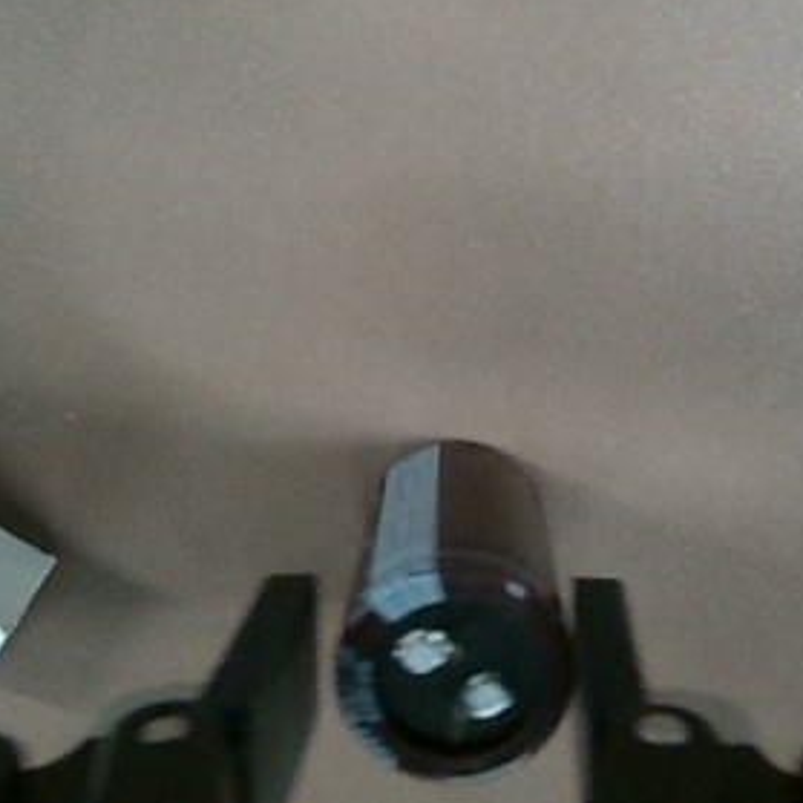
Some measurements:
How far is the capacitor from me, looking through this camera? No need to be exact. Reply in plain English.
0.13 m.
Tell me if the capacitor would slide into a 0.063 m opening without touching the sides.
yes
